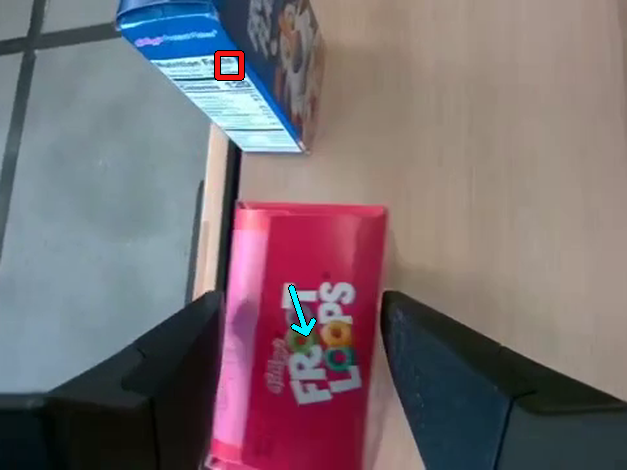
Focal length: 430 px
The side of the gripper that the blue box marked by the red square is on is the left.
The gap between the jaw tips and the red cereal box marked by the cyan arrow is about 0.9 cm.
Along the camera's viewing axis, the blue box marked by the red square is 15.4 cm out.
